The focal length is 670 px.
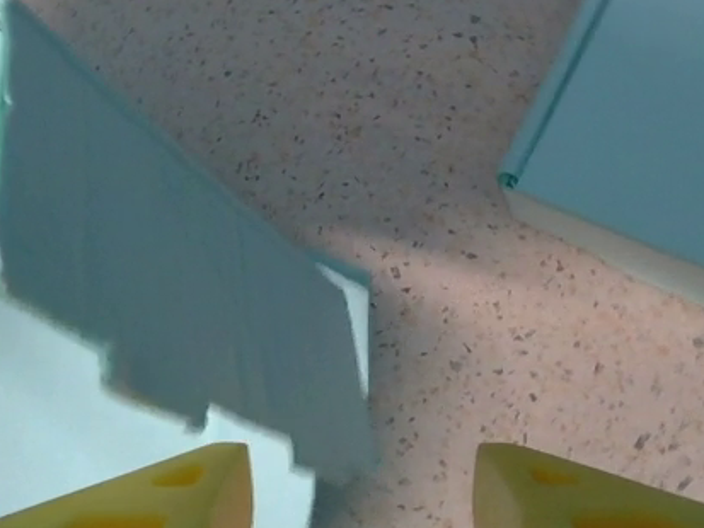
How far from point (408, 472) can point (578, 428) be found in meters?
0.059

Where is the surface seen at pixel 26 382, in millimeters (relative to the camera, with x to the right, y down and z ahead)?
(-140, 51, 288)

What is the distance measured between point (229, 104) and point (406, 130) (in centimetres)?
8.3

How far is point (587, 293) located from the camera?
0.225 m

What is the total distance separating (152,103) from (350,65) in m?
0.096

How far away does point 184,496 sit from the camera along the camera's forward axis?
0.247 feet

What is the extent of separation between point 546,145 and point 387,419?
0.358ft

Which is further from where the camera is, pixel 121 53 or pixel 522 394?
pixel 121 53

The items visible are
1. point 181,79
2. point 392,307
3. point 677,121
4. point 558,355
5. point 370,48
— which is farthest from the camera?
point 181,79

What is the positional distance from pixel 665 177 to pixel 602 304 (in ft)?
0.176

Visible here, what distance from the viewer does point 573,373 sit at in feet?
0.726

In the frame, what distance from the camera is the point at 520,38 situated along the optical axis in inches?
9.90

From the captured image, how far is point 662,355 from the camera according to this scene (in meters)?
0.214

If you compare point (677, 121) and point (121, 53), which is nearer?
point (677, 121)

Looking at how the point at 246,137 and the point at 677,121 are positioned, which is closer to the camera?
the point at 677,121

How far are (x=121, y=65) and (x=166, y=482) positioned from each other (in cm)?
27.8

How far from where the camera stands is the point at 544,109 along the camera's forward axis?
20.0cm

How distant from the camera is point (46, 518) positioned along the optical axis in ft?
0.231

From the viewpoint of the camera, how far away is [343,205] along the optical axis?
0.856ft

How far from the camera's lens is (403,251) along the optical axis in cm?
24.9

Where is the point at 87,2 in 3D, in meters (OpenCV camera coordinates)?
(-0.135, -0.133, 0.331)

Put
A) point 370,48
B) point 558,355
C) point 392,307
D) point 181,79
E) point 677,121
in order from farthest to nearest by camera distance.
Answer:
point 181,79
point 370,48
point 392,307
point 558,355
point 677,121

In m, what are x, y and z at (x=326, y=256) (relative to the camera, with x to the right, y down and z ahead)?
(-0.010, -0.003, 0.259)
